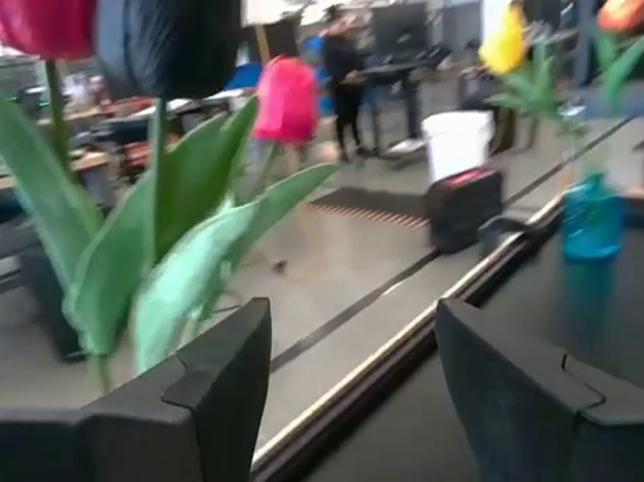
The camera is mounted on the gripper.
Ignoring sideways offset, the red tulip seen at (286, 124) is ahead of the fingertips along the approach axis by 14 cm.
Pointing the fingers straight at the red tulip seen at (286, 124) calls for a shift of 3 cm left and 3 cm up.
